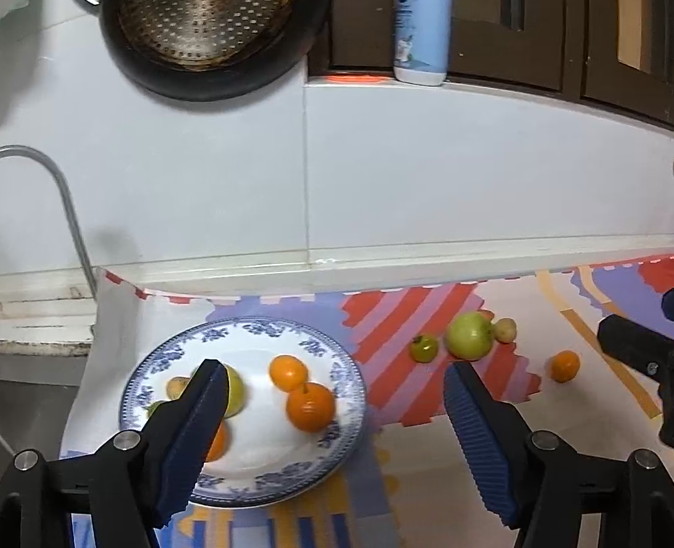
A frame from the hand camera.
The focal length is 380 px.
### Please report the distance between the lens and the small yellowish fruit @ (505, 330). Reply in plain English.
Roughly 375 millimetres.

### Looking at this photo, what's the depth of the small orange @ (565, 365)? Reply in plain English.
It's 318 millimetres away.

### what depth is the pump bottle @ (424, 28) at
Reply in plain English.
About 326 millimetres from the camera.

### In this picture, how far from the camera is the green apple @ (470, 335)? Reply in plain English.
The green apple @ (470, 335) sits about 343 millimetres away.

